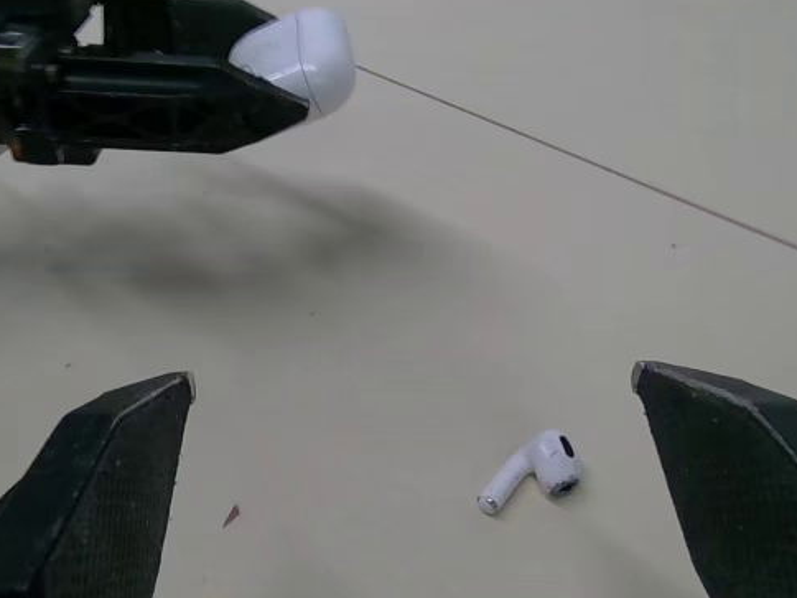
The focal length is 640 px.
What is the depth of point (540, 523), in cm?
16.6
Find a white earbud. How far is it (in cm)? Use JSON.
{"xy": [549, 455], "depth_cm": 17.6}
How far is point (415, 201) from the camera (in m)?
0.287
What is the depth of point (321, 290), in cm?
24.6
